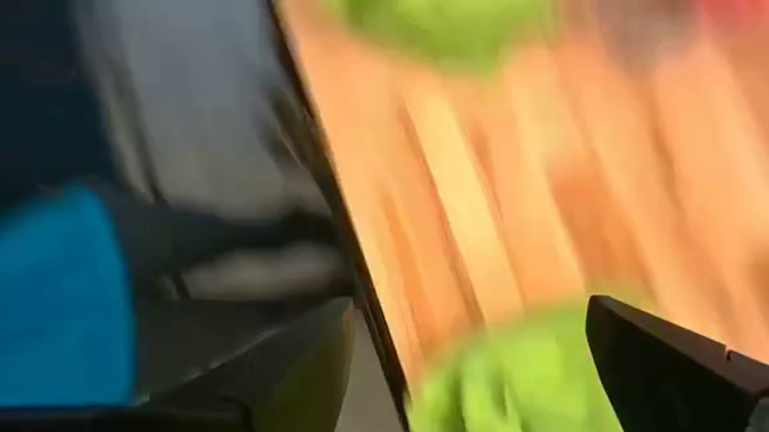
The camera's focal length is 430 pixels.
the green towel @ x=514, y=392 lateral position vs fingertips ... 5 centimetres to the right
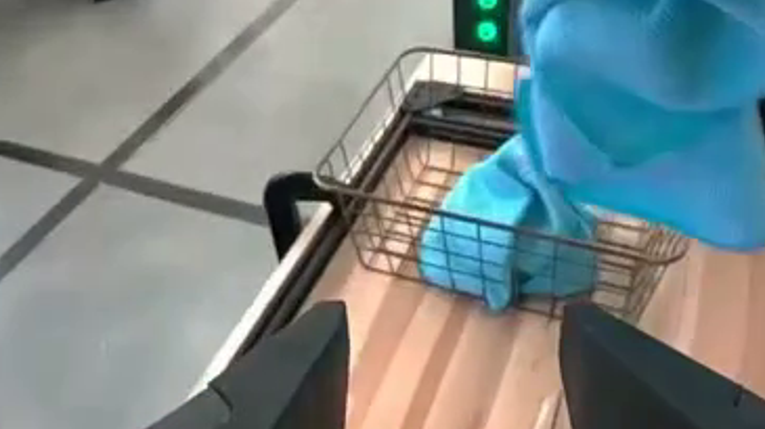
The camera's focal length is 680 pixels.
the blue towel @ x=508, y=241 lateral position vs fingertips ... 7 centimetres to the right
